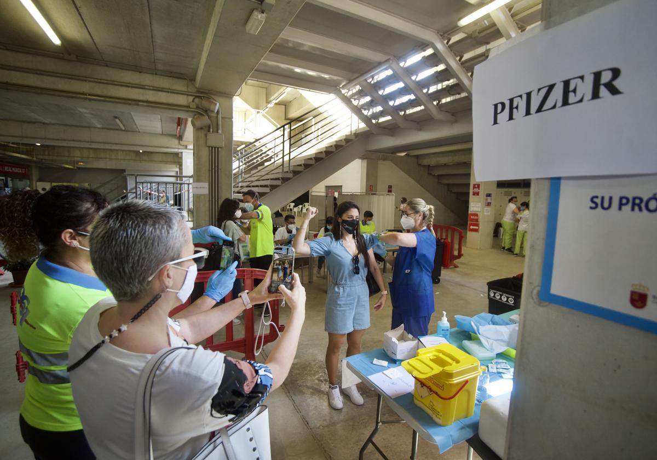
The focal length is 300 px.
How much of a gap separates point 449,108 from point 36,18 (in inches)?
266

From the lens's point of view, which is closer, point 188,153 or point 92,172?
point 188,153

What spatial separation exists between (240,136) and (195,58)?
9.31 m

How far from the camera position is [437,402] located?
1437 millimetres

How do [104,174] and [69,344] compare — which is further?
[104,174]

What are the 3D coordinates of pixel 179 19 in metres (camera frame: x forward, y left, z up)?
(3.78, 1.86, 2.62)

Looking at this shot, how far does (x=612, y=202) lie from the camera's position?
59 centimetres

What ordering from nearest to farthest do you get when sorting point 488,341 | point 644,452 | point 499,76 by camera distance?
1. point 644,452
2. point 499,76
3. point 488,341

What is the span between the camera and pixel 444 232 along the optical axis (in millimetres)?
10094

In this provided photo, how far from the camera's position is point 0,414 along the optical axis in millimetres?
2596

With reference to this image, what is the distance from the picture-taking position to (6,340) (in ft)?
12.4

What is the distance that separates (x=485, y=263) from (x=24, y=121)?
13.7 metres

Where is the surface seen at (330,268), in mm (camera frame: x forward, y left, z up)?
(2719, -22, -346)

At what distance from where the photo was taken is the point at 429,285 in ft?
9.19

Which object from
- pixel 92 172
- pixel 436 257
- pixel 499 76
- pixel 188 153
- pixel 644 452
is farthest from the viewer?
pixel 92 172

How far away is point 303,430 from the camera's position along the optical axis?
2.49 m

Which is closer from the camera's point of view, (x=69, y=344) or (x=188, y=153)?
(x=69, y=344)

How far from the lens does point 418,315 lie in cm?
276

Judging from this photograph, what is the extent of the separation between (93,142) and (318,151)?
24.5 feet

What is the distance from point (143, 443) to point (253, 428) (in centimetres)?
37

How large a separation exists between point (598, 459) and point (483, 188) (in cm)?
1032

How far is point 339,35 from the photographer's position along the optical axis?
17.0ft

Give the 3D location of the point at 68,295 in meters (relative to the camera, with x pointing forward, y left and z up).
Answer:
(1.24, 1.06, -0.27)
